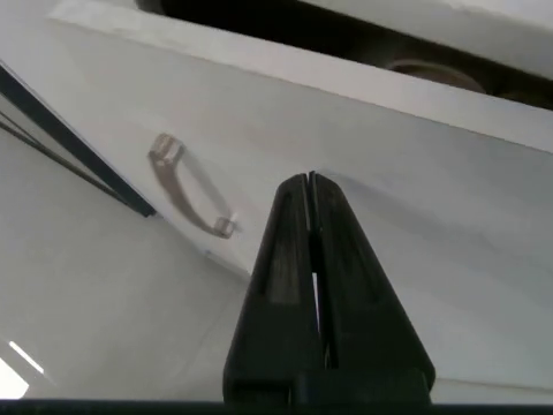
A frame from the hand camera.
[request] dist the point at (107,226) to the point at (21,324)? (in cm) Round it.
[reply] Roughly 35 cm in a straight line.
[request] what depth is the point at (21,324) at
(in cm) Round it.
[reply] Maybe 105 cm.
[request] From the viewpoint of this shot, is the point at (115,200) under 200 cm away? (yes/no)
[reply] Yes
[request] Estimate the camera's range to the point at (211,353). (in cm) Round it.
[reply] The point at (211,353) sits about 97 cm away.
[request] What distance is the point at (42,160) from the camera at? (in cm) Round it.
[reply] Maybe 125 cm.
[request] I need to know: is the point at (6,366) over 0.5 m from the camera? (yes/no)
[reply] Yes
